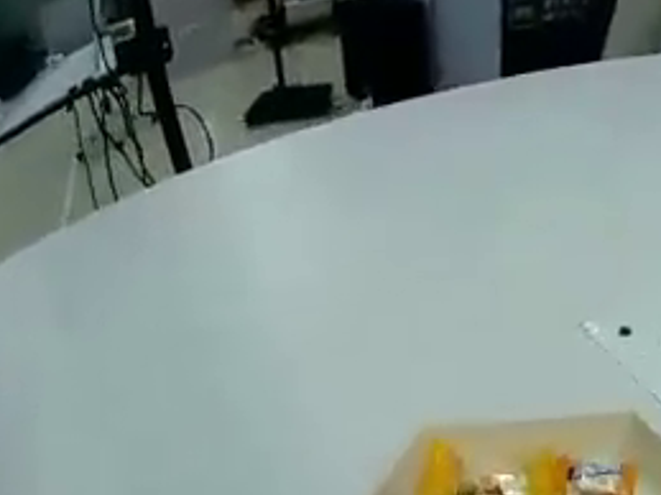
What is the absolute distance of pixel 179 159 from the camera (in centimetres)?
97.4

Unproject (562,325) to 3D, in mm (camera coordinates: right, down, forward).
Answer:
(156, 53, 337)

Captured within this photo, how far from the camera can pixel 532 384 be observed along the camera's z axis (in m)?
0.304

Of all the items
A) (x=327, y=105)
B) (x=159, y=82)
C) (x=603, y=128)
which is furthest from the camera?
(x=327, y=105)

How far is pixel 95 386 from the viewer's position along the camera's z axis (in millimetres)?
393

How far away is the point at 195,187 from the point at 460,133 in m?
0.315

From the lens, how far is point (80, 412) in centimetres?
37.4

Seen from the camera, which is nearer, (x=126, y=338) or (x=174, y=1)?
(x=126, y=338)

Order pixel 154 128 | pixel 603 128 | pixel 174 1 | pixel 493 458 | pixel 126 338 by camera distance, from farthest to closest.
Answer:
1. pixel 174 1
2. pixel 154 128
3. pixel 603 128
4. pixel 126 338
5. pixel 493 458

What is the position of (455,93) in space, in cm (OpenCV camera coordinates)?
(16.2, -21.5, 71.1)

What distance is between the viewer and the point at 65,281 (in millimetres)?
526

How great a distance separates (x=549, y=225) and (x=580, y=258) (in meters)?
0.050

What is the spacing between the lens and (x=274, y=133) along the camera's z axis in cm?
266.4

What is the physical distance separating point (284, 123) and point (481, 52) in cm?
106.1

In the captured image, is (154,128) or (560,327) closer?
(560,327)

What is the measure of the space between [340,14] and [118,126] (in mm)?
1566

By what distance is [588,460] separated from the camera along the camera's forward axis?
237mm

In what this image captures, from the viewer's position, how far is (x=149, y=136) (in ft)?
9.940

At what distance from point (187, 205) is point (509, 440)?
446 mm

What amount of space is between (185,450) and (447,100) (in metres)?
0.546

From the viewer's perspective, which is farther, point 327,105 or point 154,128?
point 154,128

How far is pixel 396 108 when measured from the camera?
0.693 metres

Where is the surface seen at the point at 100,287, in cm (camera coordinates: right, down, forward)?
(-23.2, 3.2, 50.0)
